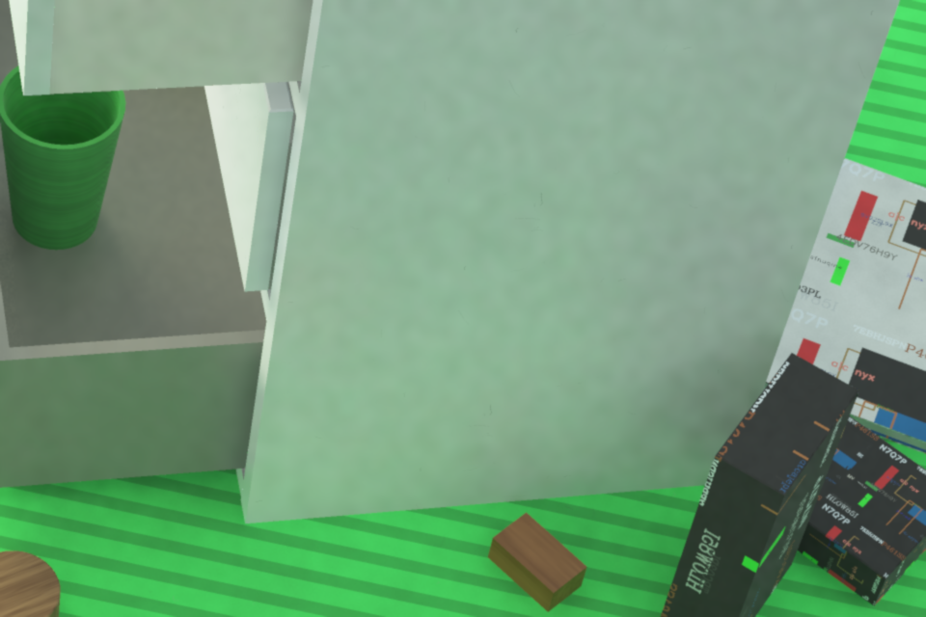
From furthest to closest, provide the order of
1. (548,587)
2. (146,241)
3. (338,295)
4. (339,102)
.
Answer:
(146,241) → (548,587) → (338,295) → (339,102)

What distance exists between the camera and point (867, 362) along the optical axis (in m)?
1.846

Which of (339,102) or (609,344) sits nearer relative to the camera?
(339,102)

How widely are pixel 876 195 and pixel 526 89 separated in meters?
0.499

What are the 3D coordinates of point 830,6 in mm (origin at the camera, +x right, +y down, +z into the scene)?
(172, -142, 1480)

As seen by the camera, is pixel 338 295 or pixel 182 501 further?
pixel 182 501

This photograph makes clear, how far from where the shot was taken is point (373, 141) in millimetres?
1493

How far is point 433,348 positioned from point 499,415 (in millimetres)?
78

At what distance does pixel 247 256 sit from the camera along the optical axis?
5.208ft

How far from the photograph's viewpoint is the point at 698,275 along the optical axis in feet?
5.339

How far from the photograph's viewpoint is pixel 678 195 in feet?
5.154

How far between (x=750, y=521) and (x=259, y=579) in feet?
0.904

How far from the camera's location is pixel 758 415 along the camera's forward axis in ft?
5.295

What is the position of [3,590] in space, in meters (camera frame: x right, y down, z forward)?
(-0.240, 0.148, 1.650)

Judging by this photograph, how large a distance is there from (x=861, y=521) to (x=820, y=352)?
134mm

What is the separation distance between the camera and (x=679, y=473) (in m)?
1.772

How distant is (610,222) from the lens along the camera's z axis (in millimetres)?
1578
